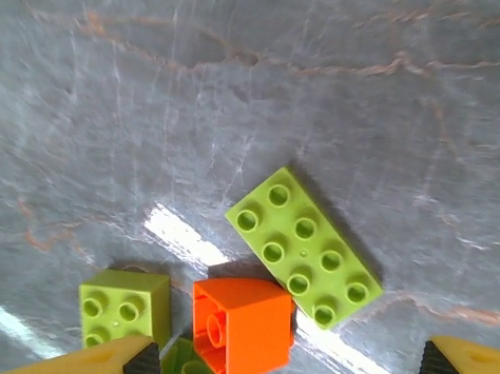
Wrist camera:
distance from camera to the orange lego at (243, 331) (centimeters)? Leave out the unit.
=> 15
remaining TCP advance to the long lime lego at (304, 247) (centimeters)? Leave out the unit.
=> 7
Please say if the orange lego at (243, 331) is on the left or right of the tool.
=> left
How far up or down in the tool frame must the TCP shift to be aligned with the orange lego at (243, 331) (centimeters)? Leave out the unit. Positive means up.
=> -4
